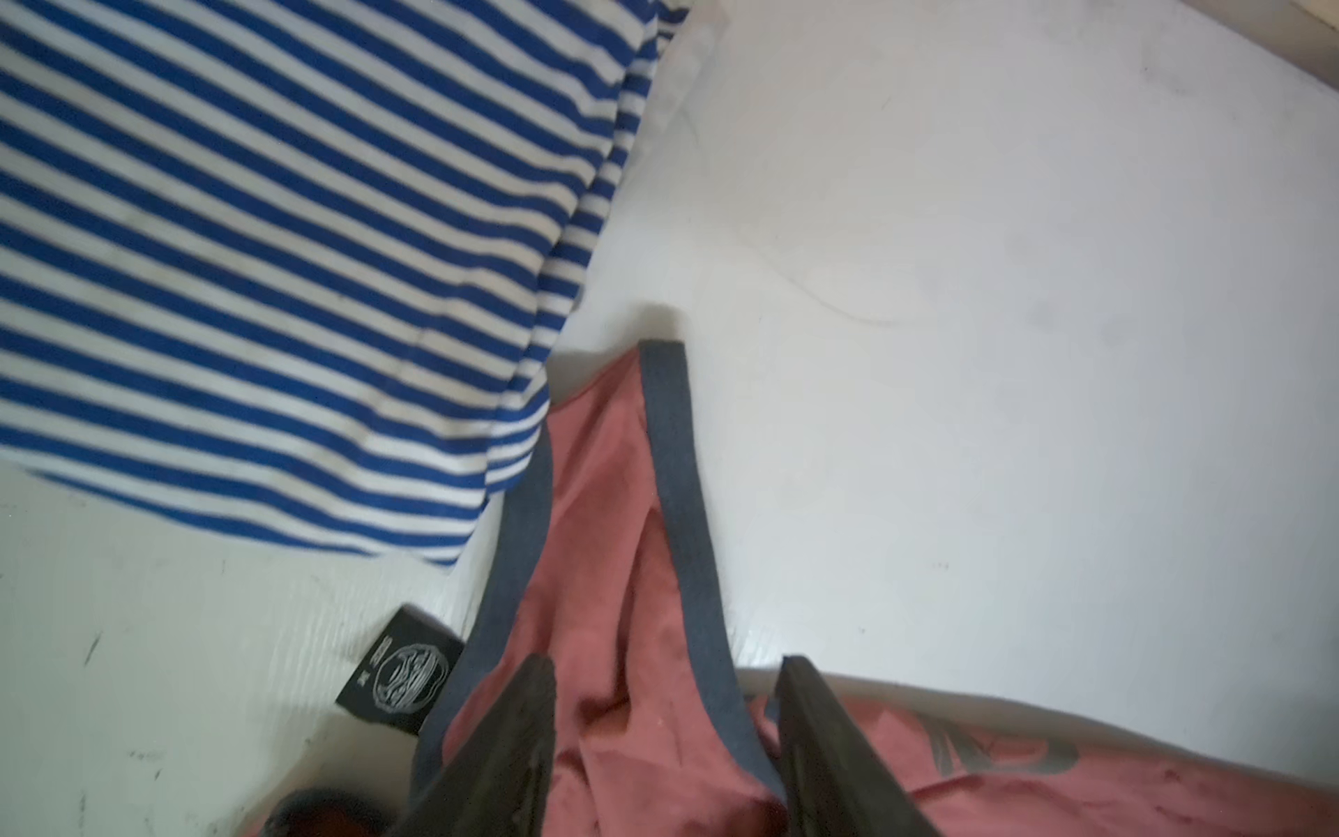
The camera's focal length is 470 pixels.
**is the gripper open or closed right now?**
it's open

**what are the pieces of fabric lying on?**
the fabric is lying on a white surface.

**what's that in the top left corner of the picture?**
blue and white striped cloth

**Let me know whether the small black tag at pixel 399,670 exceeds 2 centimetres in width.**
yes

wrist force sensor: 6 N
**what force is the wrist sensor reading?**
the wrist force sensor reads 6 N.

